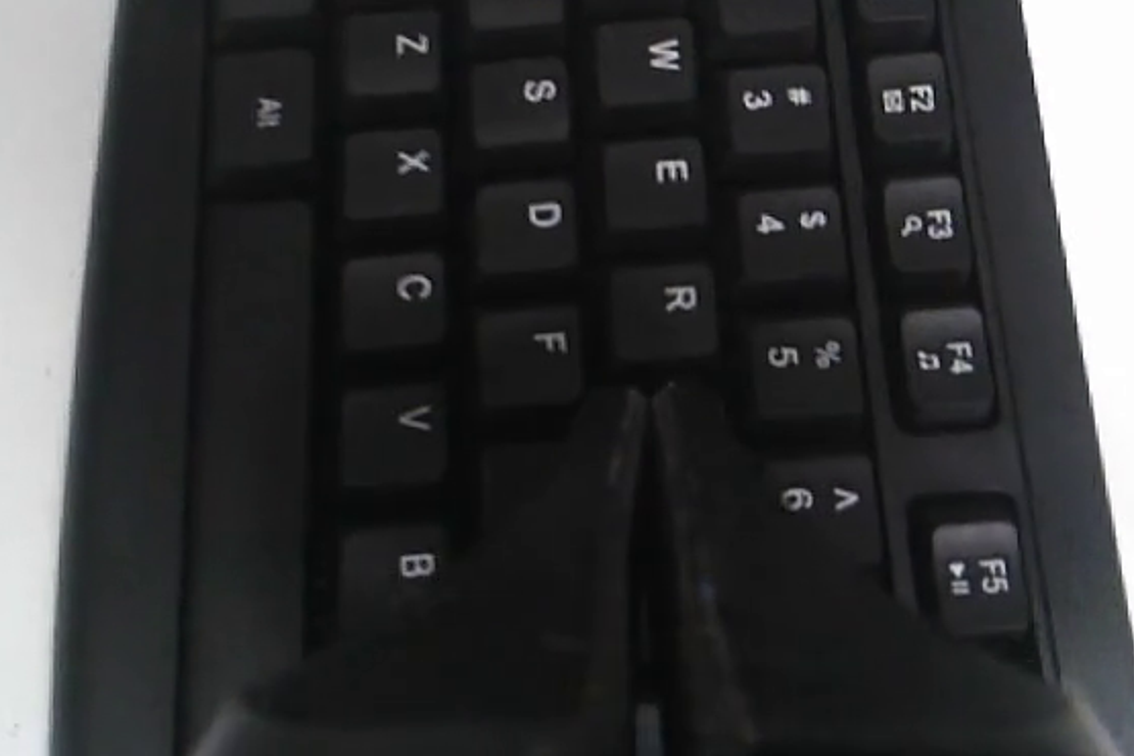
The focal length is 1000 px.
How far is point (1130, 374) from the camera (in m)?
0.149
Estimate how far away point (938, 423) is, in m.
0.137
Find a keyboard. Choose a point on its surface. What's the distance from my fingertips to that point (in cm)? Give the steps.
Where the fingertips would meet: at (646, 513), depth ≈ 12.0 cm
Keyboard: at (268, 393), depth ≈ 13.9 cm
Ahead = object depth − fingertip depth = 13.9 − 12.0 = 1.9 cm
Right of the fingertips ≈ -5.2 cm
Down from the fingertips ≈ -1.1 cm
Straight-line distance = √(ahead² + right² + down²) = √(1.9² + (-5.2)² + (-1.1)²) = 5.6 cm
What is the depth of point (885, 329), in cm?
14.0
